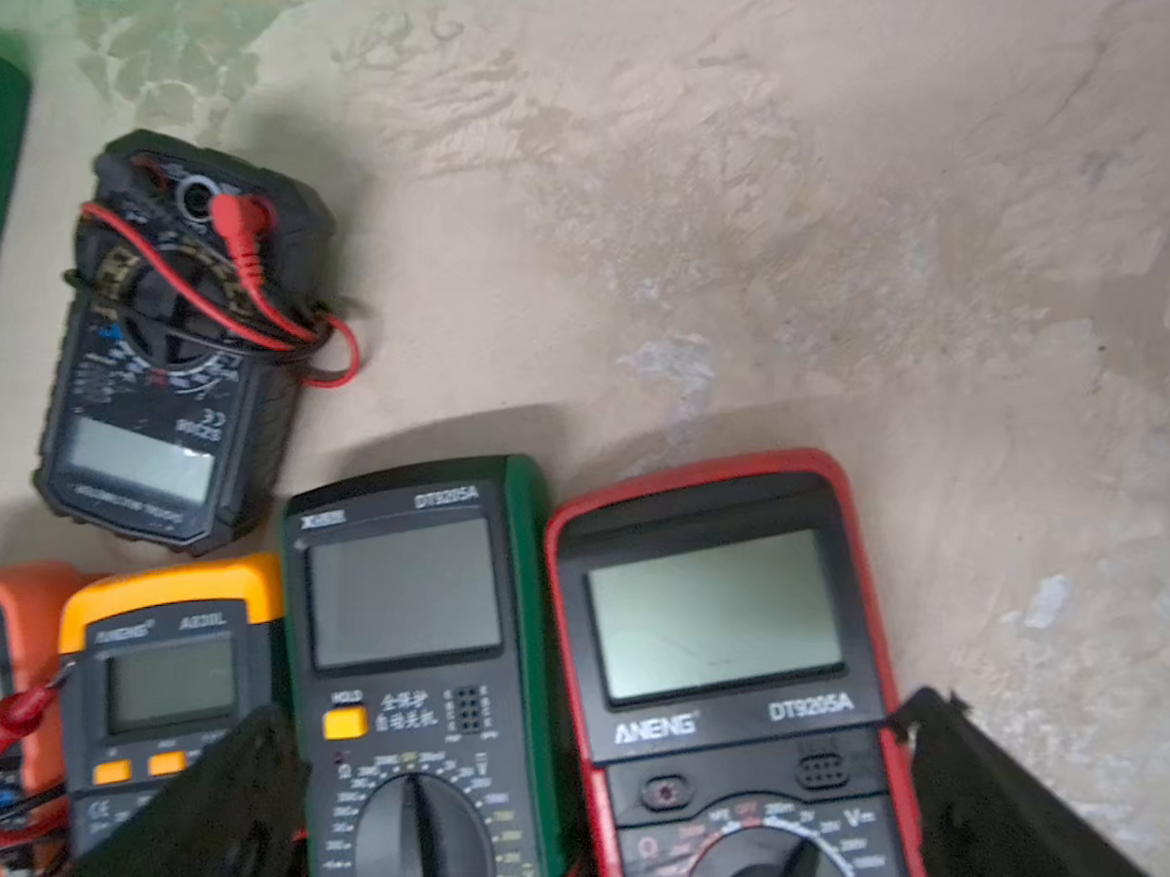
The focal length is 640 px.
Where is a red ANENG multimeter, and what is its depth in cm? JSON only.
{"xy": [755, 818], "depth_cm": 16.7}
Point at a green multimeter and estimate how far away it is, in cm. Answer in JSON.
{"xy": [422, 641], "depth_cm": 18.7}
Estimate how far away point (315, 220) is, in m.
0.203
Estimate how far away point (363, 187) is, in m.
0.238
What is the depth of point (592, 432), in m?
0.214
